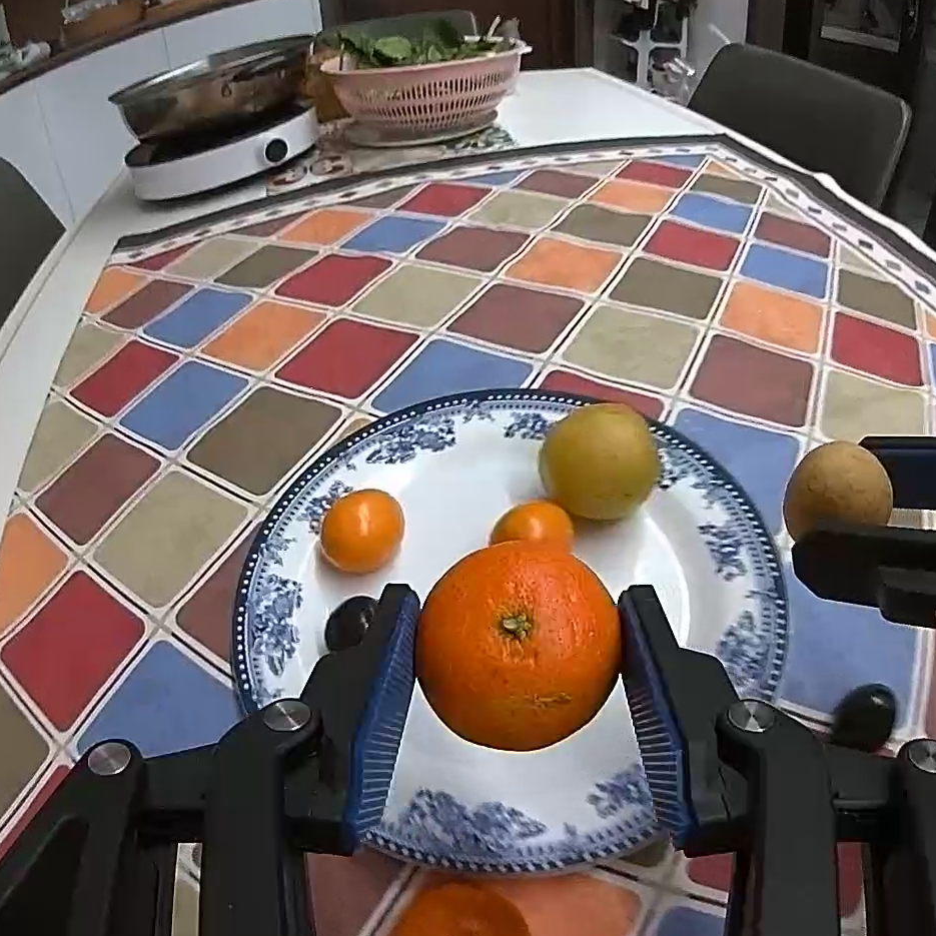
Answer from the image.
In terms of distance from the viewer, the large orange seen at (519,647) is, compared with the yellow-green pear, closer.
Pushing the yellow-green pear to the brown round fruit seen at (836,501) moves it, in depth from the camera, closer
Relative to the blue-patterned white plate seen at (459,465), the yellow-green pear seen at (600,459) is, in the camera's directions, 0.058 m to the right, 0.004 m up and 0.048 m back.
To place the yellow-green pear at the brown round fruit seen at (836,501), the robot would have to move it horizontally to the right in the image.
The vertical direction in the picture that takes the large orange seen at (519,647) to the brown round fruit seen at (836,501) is up.
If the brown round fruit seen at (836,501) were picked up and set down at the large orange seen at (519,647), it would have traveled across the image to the left.
